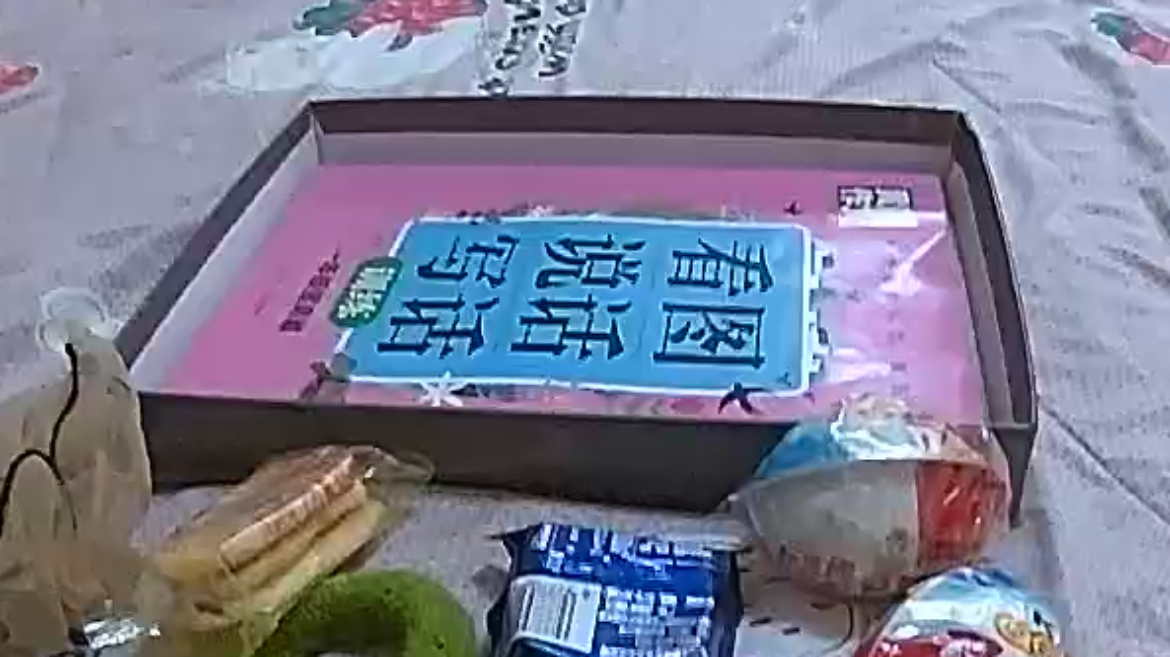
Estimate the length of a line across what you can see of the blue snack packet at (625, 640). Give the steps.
Real size ≈ 5.8 cm
Opposite edges: (488, 622), (732, 654)
Apparent size = √((732 - 488)² + (654 - 622)²) = 246 px
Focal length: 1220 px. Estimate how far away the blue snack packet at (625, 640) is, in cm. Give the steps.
Depth = focal length × real size / apparent size = 1220 × 5.8 / 246 = 28.8 cm
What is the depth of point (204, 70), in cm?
64.1
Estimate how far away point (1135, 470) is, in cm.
35.7
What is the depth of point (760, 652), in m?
0.301
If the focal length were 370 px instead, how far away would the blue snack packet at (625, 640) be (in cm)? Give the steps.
Depth = focal length × real size / apparent size = 370 × 5.8 / 246 = 8.7 cm
